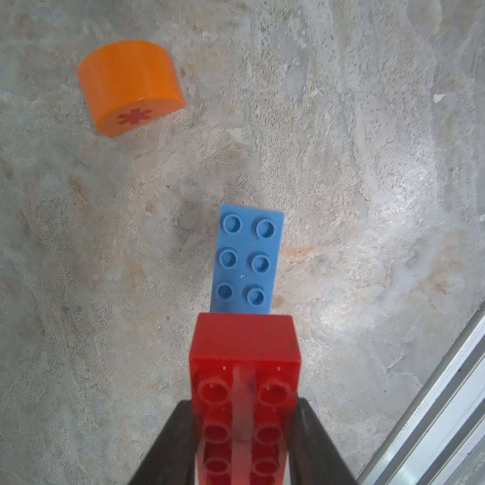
Determine the physical width of the orange half-round brick seen at (130, 84). [centimetres]

5.8 cm

